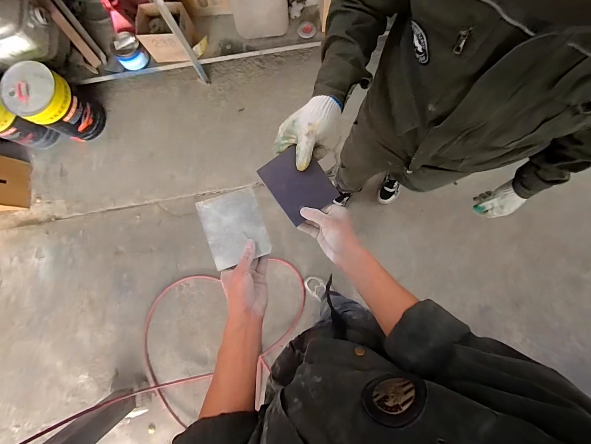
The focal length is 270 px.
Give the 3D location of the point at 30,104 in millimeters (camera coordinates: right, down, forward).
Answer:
(-1218, -539, 1260)

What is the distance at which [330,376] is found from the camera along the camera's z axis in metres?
0.349

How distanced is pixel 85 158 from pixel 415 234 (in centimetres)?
195.1

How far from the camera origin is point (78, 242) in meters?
1.546

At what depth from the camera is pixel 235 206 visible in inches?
18.39

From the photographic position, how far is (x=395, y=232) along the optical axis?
1.430 metres

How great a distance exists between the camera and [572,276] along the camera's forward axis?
1.329 metres

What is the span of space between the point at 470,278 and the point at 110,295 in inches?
74.32

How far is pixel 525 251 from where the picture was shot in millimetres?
1382

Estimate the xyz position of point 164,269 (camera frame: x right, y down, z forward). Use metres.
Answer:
(-0.744, 0.268, 1.561)

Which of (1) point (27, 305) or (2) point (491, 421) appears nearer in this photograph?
(2) point (491, 421)

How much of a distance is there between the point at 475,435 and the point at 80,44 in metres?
2.119

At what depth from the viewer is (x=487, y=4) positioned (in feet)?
1.017

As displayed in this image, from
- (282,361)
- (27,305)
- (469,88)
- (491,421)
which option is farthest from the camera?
(27,305)

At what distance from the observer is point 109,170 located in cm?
167.4

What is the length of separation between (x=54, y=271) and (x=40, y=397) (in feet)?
2.089

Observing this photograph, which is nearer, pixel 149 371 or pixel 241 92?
pixel 149 371

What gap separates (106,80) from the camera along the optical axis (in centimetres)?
155.0

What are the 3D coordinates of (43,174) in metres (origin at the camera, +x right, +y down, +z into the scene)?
(-1.488, -0.281, 1.619)

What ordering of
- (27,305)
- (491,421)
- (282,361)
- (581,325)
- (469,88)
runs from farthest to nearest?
(27,305)
(581,325)
(282,361)
(469,88)
(491,421)

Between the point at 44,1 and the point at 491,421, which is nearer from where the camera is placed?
the point at 491,421

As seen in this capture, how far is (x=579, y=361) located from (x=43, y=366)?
2645 mm

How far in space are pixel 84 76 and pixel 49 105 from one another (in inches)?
13.01
